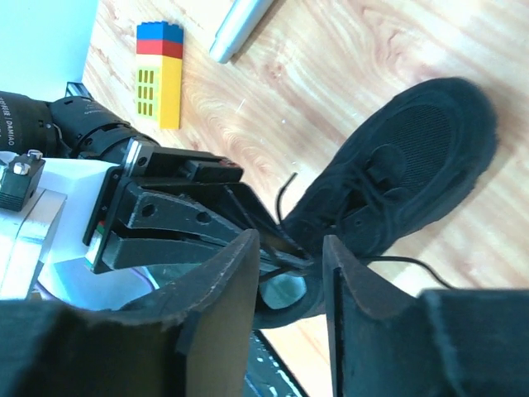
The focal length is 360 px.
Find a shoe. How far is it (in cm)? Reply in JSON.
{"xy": [408, 165], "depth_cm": 24.9}
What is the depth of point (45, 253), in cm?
15.6
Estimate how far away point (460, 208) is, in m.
0.299
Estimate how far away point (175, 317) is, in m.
0.065
